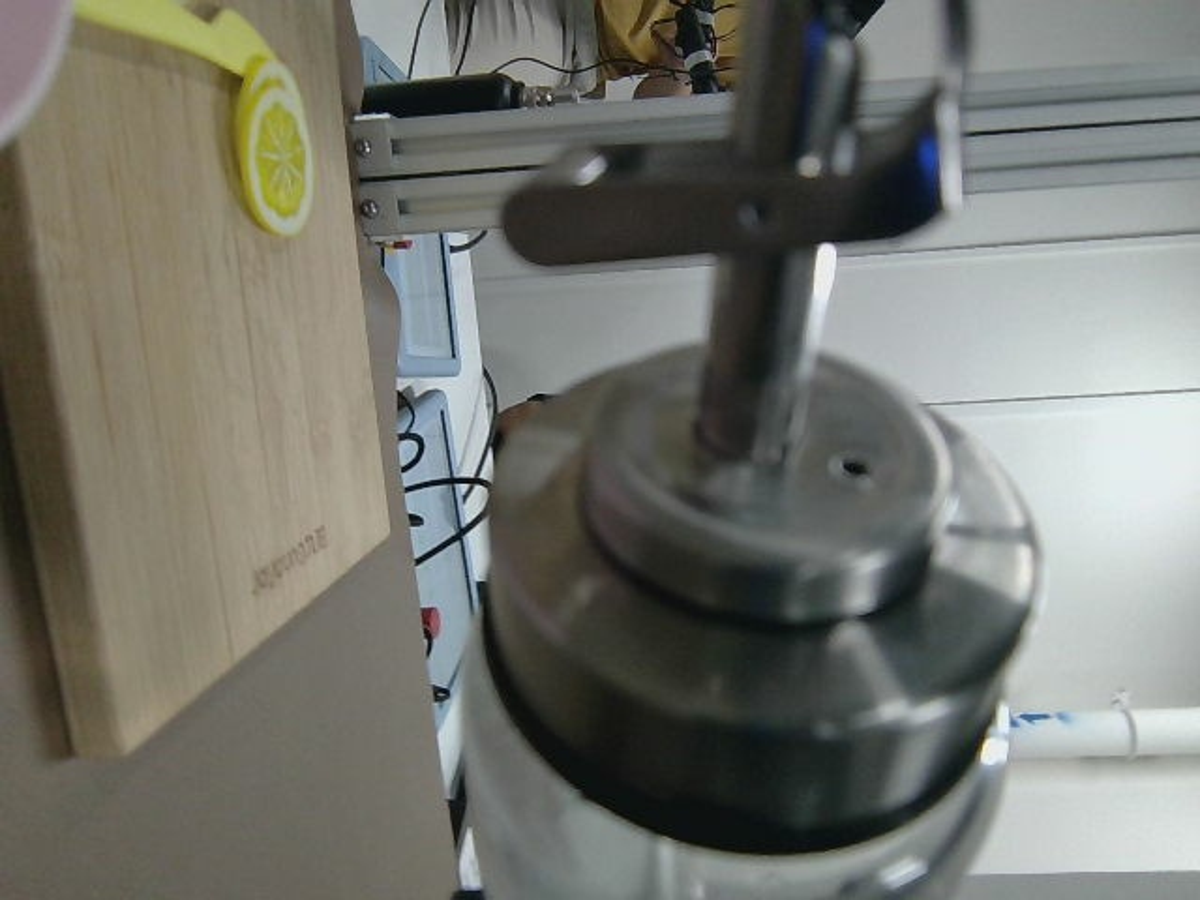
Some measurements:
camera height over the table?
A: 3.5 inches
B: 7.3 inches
B
